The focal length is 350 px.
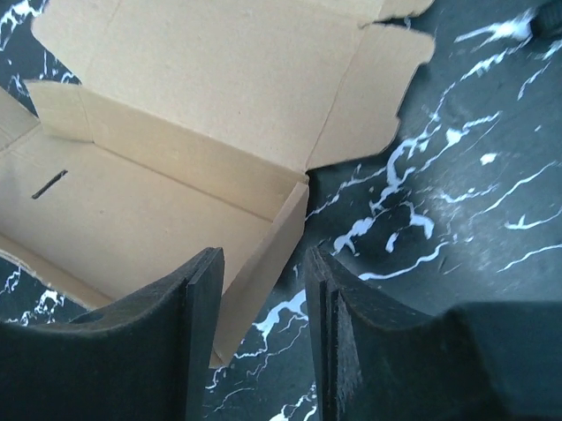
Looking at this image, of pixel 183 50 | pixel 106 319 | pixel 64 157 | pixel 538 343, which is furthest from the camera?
pixel 64 157

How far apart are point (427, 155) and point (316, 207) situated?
0.230 ft

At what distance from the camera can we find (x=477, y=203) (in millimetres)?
188

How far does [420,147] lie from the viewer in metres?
0.194

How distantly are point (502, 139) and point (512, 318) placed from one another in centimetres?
18.0

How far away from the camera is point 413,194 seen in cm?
19.8

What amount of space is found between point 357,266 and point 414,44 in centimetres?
12.4

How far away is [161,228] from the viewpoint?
0.226m

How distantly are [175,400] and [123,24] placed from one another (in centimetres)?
24.5

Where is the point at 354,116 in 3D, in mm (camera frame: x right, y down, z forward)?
(37, -47, 173)

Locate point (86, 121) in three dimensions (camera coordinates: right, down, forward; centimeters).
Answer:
(-14.6, -6.7, 25.9)

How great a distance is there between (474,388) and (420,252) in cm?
17.4

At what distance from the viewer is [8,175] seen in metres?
0.257

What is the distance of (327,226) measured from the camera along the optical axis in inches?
8.52

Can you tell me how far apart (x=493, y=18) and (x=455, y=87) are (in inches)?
1.44

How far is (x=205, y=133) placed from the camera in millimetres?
208

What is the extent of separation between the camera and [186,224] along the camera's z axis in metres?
0.228

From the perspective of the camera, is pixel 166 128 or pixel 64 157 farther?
pixel 64 157

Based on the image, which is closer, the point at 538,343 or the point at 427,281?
the point at 538,343

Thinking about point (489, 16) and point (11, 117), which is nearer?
point (489, 16)

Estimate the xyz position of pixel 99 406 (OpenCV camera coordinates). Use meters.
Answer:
(-0.029, 0.031, 0.055)

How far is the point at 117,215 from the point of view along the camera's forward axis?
23.1 cm

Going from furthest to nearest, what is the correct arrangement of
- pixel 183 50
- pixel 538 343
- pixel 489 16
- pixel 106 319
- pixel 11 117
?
pixel 11 117 > pixel 183 50 > pixel 489 16 > pixel 106 319 > pixel 538 343
